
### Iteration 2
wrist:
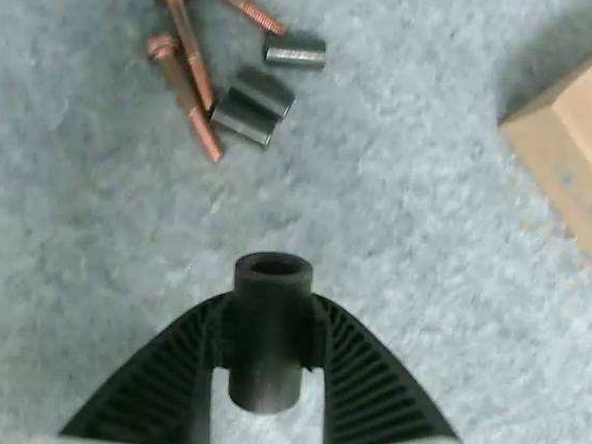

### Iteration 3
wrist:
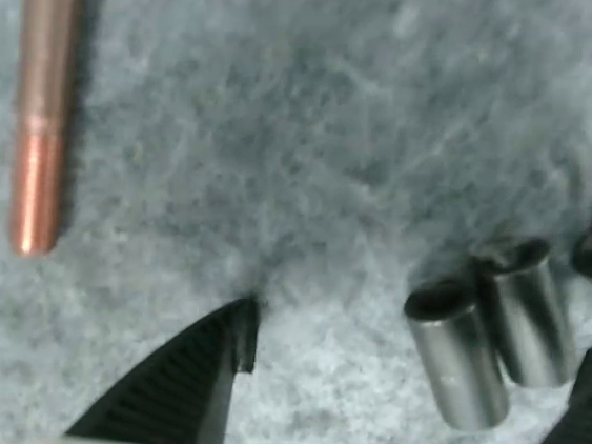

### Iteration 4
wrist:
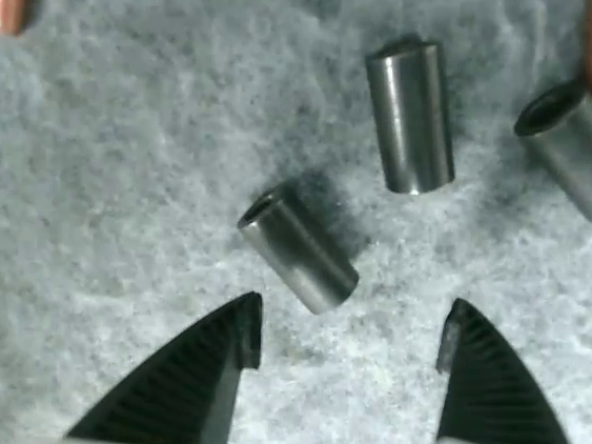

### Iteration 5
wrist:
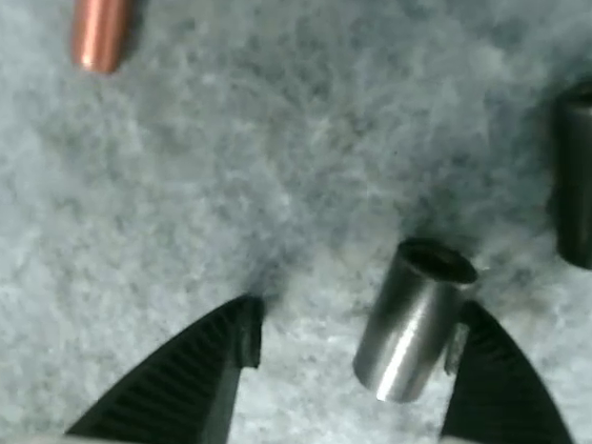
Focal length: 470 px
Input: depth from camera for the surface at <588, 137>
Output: 8.6 cm.
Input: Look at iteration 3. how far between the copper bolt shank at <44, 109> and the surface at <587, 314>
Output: Best guess: 13.7 cm.
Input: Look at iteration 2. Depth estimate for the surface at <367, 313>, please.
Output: Close to 27.6 cm.
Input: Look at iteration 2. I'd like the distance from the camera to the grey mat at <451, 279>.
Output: The grey mat at <451, 279> sits about 28.6 cm away.
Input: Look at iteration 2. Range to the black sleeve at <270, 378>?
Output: Somewhere near 11.1 cm.
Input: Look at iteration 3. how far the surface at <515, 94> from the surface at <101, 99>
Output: Roughly 9.0 cm.
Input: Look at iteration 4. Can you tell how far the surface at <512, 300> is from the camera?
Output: Looks like 14.5 cm.
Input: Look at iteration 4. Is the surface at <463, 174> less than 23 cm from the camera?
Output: yes
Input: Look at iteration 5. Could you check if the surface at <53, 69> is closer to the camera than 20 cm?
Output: yes
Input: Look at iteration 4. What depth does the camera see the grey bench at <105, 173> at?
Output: That's 12.9 cm.
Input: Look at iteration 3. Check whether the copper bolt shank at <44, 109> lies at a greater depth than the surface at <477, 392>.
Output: no
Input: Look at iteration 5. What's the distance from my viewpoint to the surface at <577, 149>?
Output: Somewhere near 8.7 cm.
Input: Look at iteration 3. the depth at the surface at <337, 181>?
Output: That's 10.8 cm.
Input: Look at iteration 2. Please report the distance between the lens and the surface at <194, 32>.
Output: Depth: 26.8 cm.
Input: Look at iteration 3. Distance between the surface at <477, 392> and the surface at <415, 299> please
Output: About 2.6 cm apart.
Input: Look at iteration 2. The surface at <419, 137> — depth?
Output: Somewhere near 28.7 cm.
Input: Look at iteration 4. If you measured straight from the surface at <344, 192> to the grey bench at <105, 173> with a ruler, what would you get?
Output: Approximately 6.5 cm.
